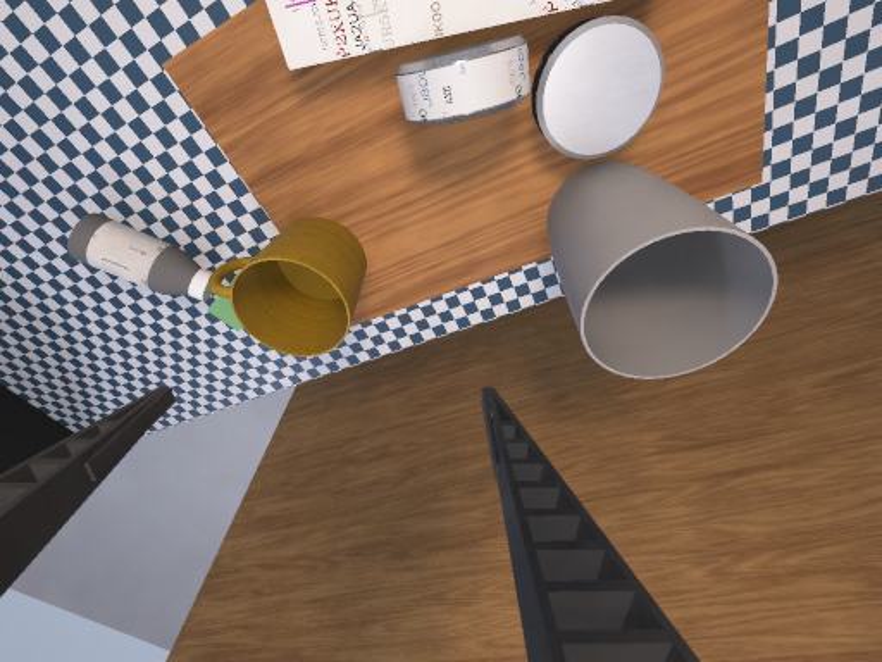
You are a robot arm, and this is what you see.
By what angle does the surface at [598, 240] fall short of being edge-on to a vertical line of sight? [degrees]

0 degrees.

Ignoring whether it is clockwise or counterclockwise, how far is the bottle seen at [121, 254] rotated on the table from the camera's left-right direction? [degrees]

28 degrees.

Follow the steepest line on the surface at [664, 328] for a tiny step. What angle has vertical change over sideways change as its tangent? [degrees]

89 degrees.

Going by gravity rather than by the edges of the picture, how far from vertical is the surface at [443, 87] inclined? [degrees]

75 degrees.

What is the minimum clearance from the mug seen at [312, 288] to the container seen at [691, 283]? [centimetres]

16.5 centimetres.

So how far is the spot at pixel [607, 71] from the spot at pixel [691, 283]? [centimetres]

15.9 centimetres.

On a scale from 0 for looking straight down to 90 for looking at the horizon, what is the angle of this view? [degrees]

37 degrees.

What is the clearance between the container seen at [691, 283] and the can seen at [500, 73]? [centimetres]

7.7 centimetres.

